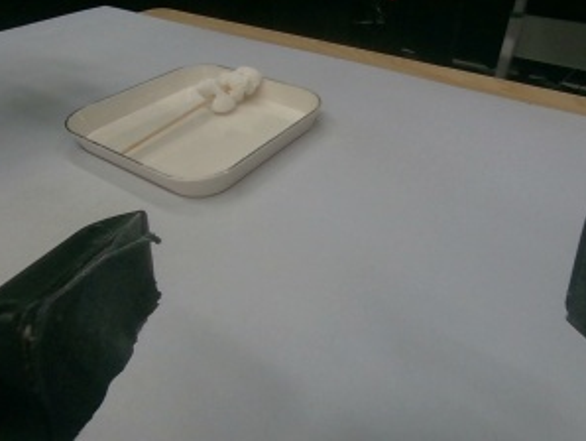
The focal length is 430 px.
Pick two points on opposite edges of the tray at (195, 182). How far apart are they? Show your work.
Physical span ≈ 15.5 cm
Edges: (116, 165), (299, 86)
Span in the image = √((299 - 116)² + (165 - 86)²) = 199 px
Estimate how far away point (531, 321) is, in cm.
19.3
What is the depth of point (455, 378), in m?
0.17
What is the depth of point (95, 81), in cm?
41.0
